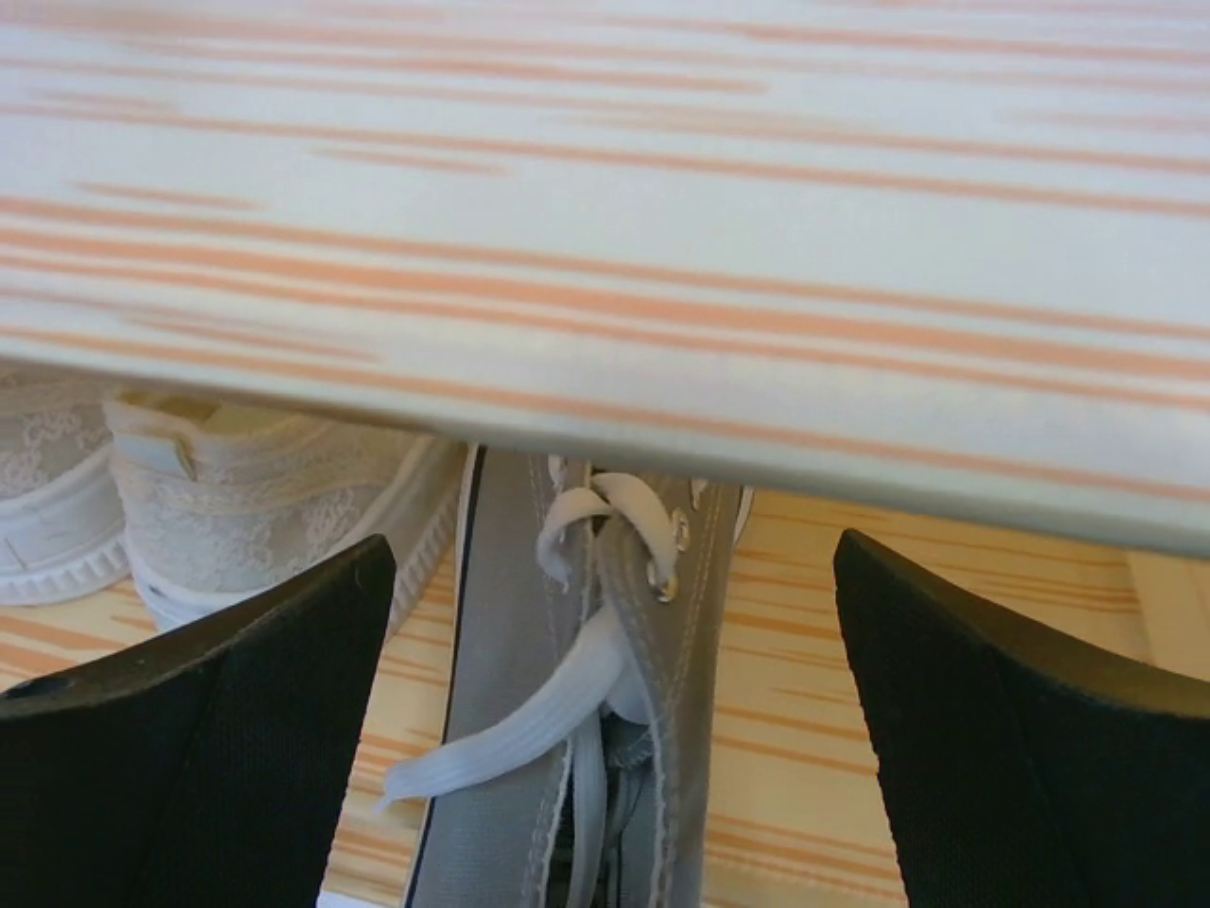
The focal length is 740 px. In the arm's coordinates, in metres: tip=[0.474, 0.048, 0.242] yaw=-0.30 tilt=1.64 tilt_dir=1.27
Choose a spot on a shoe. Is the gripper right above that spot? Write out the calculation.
Shoe: at (241, 496)
Spot straight below the gripper: (607, 550)
Gap right in the image ≈ -0.088 m
Gap up in the image ≈ 0.025 m
Image right, in the arm's axes = (cos(yaw), sin(yaw)) = (cos(-0.30), sin(-0.30)) = (0.955, -0.296)
Image up, in the arm's axes = (-sin(yaw), cos(yaw)) = (0.296, 0.955)
Move = gap right × image right + gap up × image up = -0.088 × (0.955, -0.296) + 0.025 × (0.296, 0.955) = (-0.077, 0.050) m
Goal = tip + move = (0.474, 0.048) + (-0.077, 0.050) = (0.397, 0.098) m
Length of the move = √((-0.077)² + 0.050²) = 0.092 m
Lined up (within 0.02 m)? 0.092 ≥ 0.02, so no
